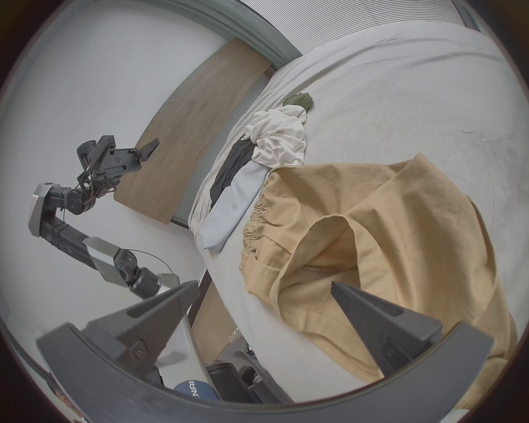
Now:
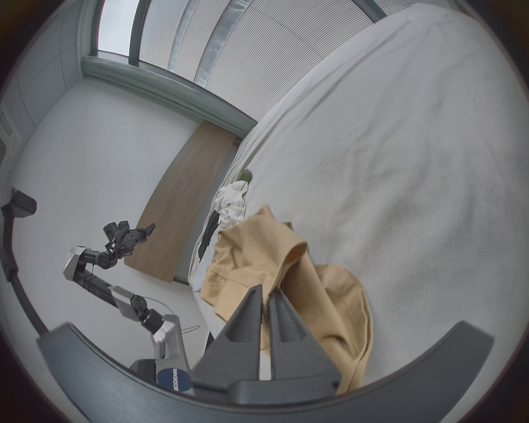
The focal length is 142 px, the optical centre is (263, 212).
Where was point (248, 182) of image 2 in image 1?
[306, 111]
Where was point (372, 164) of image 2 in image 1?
out of view
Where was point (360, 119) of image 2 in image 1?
out of view
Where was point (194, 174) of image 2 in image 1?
[212, 96]
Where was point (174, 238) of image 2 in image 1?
[177, 171]
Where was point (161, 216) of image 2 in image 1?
[163, 142]
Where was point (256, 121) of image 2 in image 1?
[301, 53]
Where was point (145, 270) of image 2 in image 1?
[139, 207]
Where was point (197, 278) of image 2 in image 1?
[209, 229]
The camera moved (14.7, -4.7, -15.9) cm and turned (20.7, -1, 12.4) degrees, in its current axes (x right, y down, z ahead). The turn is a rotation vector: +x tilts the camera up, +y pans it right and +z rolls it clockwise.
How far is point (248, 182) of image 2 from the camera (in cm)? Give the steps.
In image 1: (306, 111)
Lens distortion: too large to triangulate
Depth ~ 59.5 cm
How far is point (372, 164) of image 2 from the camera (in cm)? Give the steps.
In image 1: out of view, so can't triangulate
Depth ~ 15.6 cm
